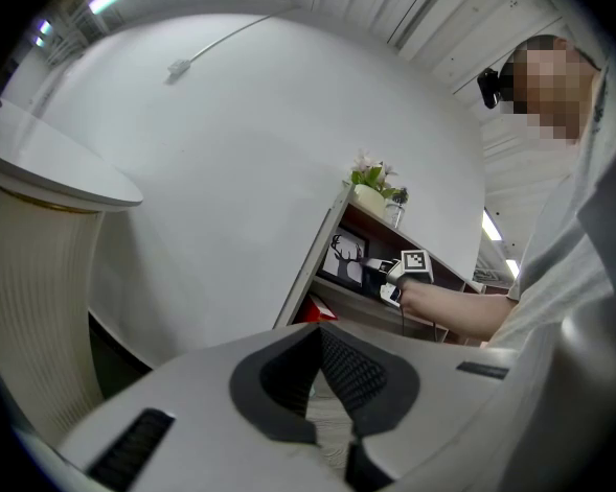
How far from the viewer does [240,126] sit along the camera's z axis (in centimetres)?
45.6

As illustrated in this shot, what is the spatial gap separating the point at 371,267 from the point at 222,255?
0.45 m

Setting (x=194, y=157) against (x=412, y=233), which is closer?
(x=194, y=157)

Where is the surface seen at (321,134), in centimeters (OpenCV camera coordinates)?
(4.9, -41.4, 51.0)

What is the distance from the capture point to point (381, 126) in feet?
1.84

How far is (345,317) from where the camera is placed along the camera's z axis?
0.51 metres

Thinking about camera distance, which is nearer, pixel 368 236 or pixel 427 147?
pixel 368 236

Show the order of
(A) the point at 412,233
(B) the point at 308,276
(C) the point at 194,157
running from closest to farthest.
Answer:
(B) the point at 308,276 < (C) the point at 194,157 < (A) the point at 412,233

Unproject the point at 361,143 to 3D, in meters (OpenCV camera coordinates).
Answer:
(0.209, -0.405, 0.540)

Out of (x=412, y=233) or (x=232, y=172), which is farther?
(x=412, y=233)

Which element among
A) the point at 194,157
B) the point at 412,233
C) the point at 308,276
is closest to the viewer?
the point at 308,276

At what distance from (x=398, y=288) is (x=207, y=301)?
0.56 meters

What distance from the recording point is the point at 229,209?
18.07 inches

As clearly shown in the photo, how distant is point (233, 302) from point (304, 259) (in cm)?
27.0

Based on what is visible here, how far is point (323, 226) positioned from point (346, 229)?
81 mm

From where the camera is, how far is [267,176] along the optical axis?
1.569 ft

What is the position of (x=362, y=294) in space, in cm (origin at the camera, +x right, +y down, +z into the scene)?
(16.0, 14.2, 43.9)

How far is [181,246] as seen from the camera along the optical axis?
16.96 inches

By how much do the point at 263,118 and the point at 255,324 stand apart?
28.51 inches

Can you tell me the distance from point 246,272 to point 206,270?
0.13 meters

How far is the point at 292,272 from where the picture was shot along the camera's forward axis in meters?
0.49

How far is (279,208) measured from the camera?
48.7 cm

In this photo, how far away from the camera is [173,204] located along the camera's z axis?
0.42 metres
